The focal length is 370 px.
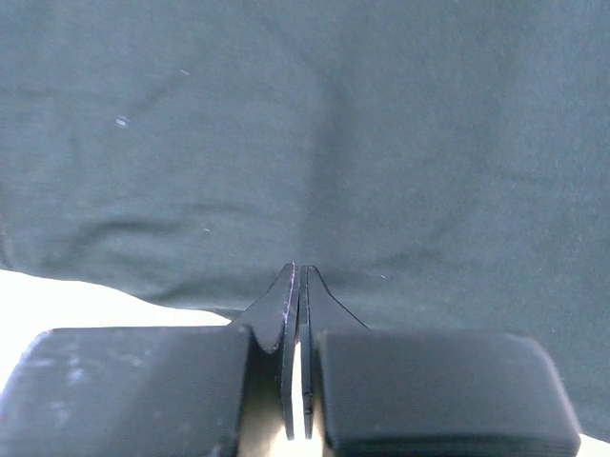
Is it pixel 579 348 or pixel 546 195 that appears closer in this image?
pixel 546 195

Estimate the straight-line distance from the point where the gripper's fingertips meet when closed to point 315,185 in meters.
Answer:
0.06

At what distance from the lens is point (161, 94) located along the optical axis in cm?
19.1

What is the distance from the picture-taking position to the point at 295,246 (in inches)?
8.06

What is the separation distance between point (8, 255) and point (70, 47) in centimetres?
15.0

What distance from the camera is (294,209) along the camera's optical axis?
0.648ft

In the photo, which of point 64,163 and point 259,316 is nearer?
point 259,316

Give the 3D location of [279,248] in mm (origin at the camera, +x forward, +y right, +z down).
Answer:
(207, -15, 11)

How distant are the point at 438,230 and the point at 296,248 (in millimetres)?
74

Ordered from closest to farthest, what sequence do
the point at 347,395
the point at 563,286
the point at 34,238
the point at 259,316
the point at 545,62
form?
the point at 347,395 → the point at 259,316 → the point at 545,62 → the point at 563,286 → the point at 34,238

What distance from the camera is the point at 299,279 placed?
0.13m

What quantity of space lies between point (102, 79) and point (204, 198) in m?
0.08

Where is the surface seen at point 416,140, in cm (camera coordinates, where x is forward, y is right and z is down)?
(17.4, 5.1, -4.1)

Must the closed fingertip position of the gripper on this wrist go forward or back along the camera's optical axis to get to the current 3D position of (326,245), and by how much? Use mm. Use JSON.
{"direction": "forward", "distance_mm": 51}

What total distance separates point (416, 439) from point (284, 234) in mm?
176

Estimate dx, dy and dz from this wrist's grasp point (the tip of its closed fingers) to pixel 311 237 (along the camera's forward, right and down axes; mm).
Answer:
(52, 5, -13)

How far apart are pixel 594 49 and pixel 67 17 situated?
242mm

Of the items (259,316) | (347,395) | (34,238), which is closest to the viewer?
(347,395)

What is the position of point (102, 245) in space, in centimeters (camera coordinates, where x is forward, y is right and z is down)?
(23.1, -12.7, 1.1)

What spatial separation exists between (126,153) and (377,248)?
14.8 centimetres

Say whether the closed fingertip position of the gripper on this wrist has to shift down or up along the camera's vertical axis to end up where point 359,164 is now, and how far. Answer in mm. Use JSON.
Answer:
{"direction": "up", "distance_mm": 49}

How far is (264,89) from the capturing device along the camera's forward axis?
18.0 cm

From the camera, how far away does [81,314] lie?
25.6cm

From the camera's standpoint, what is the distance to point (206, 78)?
0.602ft

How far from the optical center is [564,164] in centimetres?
16.5

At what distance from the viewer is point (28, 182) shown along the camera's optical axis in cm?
22.6

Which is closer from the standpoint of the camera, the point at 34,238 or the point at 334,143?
the point at 334,143
